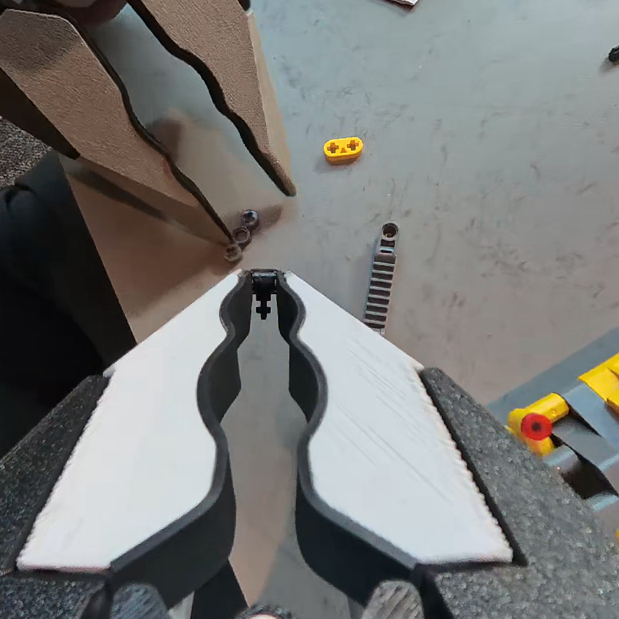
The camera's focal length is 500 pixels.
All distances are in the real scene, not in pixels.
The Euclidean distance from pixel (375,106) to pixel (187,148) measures 8 cm.
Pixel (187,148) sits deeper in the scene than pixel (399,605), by 16 cm.
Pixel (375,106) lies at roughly 21 cm from the camera.
